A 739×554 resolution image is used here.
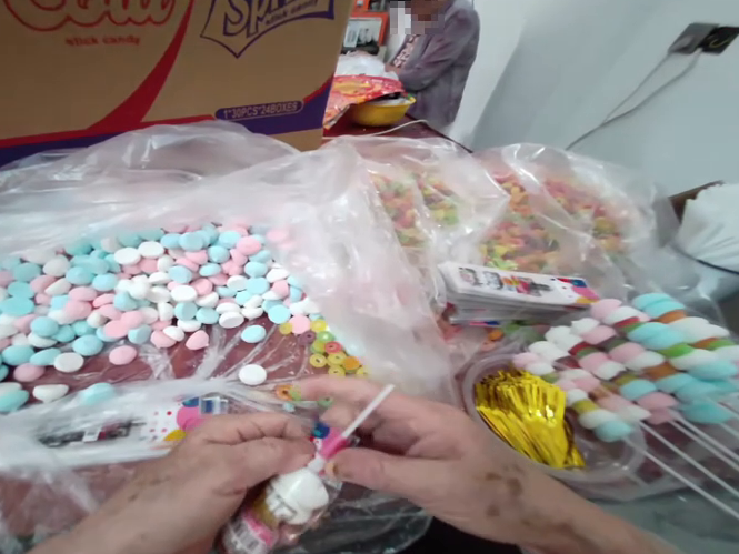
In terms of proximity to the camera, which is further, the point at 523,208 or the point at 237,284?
the point at 523,208

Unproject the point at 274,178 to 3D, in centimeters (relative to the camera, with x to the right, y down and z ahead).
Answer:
(-10.7, -14.8, 37.9)

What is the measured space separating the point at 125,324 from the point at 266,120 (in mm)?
423

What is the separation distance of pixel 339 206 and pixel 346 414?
20.9cm

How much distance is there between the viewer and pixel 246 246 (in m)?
0.342

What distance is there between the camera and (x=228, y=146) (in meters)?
0.346

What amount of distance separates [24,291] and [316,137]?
50.2 centimetres

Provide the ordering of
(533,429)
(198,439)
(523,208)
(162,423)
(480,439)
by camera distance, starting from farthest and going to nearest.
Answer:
(523,208) → (533,429) → (162,423) → (480,439) → (198,439)

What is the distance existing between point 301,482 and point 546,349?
1.003 feet

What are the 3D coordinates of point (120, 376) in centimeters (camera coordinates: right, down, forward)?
(-22.9, 12.4, 27.7)

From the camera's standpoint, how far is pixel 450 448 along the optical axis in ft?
0.626

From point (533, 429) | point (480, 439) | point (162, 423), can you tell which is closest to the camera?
point (480, 439)

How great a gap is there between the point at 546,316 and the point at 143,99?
1.819 ft

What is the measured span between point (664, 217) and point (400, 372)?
1.381 ft

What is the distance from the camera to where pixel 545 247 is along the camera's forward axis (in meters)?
0.544

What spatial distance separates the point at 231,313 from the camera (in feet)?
1.164

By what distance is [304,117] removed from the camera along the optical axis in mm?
524

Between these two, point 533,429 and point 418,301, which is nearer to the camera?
point 418,301

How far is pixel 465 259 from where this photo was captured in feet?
1.486

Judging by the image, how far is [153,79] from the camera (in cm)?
33.4

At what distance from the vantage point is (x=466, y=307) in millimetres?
398

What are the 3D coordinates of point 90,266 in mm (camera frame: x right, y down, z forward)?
(-275, -14, 288)
